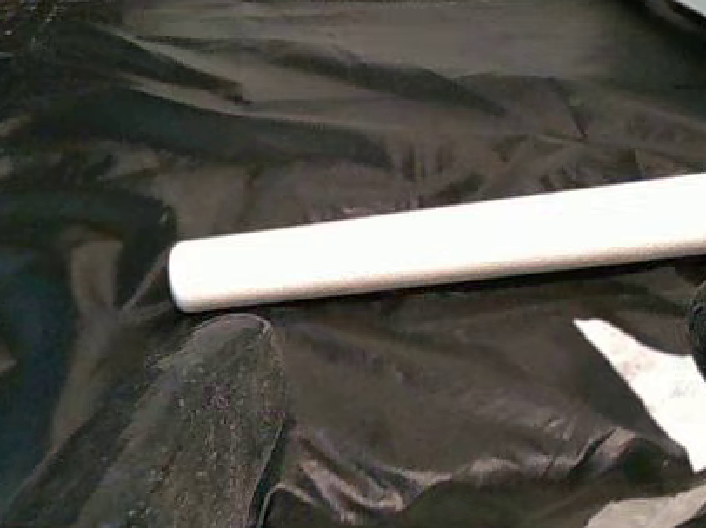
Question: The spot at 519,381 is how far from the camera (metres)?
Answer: 0.238 metres

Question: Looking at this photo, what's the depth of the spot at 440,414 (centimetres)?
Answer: 22.8 centimetres

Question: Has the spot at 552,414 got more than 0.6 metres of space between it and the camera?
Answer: no

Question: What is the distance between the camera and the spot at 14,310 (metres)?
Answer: 0.266 metres

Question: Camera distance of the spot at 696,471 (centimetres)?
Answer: 21.8 centimetres

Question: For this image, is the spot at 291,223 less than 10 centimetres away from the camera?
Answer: no

